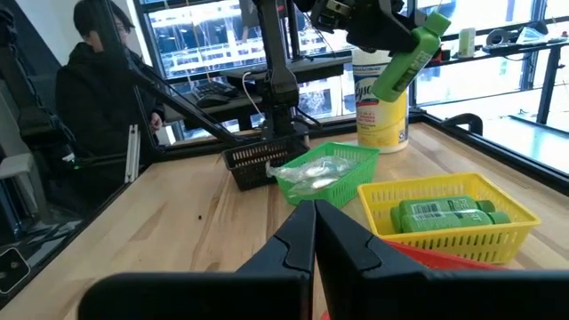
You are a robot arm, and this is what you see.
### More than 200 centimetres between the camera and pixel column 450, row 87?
yes

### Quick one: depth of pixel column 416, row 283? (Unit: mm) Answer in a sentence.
Pixel column 416, row 283 sits 38 millimetres from the camera.

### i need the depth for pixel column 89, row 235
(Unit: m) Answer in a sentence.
The range from the camera to pixel column 89, row 235 is 0.480 metres.

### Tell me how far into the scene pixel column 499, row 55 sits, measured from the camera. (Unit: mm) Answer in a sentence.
Pixel column 499, row 55 has a depth from the camera of 2494 millimetres.

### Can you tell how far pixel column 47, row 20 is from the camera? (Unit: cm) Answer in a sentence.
The camera is separated from pixel column 47, row 20 by 281.6 centimetres.

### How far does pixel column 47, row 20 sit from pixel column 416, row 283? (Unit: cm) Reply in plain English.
Straight-line distance, pixel column 416, row 283 to pixel column 47, row 20: 392.9 centimetres.

